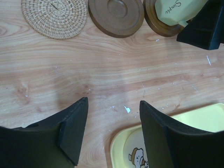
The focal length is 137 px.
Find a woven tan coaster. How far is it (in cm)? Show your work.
Pixel: (54, 16)
Edges: (26, 19), (86, 19)
Apparent span = 86 - 26 = 60 px
Physical span ~ 9.1 cm
Depth = focal length * physical span / apparent span = 137 * 9.1 / 60 = 20.8 cm
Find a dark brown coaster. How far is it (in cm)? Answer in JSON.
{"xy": [159, 26], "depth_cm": 28.0}
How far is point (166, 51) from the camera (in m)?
0.294
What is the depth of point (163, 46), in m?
0.292
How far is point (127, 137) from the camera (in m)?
0.239
